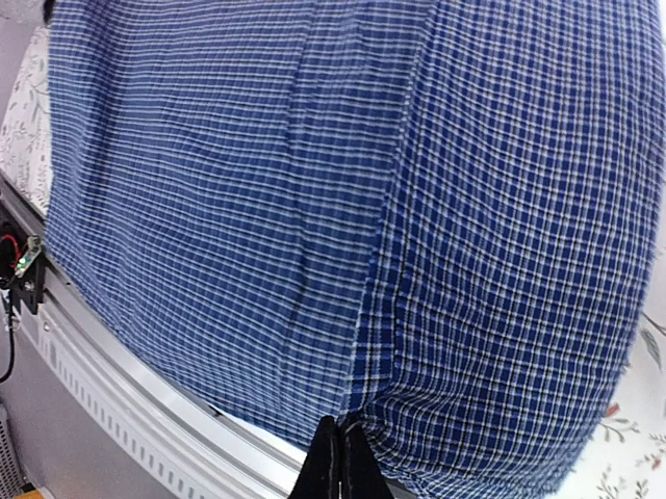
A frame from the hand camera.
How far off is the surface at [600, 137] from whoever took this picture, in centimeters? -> About 12.1 cm from the camera.
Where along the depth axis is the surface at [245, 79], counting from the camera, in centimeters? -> Roughly 18.5 cm.
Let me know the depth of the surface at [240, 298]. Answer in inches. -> The depth is 7.3 in.
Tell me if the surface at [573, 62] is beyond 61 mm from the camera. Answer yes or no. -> yes
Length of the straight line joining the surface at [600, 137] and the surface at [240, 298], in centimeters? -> roughly 19.5 cm
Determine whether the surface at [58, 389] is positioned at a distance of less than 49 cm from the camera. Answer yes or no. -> yes
